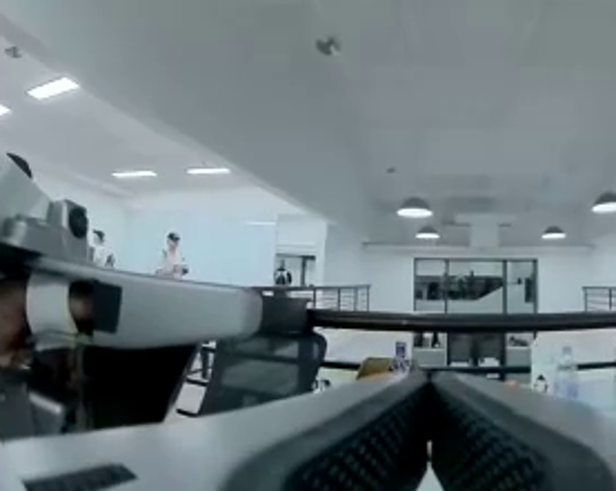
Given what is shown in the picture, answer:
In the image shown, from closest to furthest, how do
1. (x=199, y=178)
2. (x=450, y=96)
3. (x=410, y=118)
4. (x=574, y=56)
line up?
(x=574, y=56)
(x=450, y=96)
(x=410, y=118)
(x=199, y=178)

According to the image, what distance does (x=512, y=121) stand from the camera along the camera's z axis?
151.17 inches

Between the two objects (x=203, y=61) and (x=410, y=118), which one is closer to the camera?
(x=203, y=61)

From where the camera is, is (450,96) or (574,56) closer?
(574,56)

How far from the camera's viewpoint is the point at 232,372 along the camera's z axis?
4.600 ft

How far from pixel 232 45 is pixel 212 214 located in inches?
166.21

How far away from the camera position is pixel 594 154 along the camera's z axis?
3.966m

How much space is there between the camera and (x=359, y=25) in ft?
9.561

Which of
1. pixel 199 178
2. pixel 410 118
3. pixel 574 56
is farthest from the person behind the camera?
pixel 199 178

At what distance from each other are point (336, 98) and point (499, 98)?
2.156m

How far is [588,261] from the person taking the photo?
5.846 meters

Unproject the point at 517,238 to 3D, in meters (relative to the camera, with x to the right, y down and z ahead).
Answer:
(4.552, -0.063, 6.441)

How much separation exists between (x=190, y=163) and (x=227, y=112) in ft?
11.518

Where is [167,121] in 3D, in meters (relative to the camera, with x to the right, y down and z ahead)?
(-1.159, -0.945, 2.684)

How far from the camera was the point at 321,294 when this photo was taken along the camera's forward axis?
20.305 feet

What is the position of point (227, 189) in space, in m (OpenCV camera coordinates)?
(-1.601, -1.065, 6.900)

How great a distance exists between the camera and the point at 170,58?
2536mm

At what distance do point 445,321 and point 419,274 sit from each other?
634.5 cm

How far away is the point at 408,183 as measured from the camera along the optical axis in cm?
621.6

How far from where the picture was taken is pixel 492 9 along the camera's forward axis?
2255 mm

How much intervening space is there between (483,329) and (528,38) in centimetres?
305.4

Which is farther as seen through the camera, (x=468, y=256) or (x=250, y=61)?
(x=468, y=256)

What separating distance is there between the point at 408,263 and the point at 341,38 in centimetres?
533.8
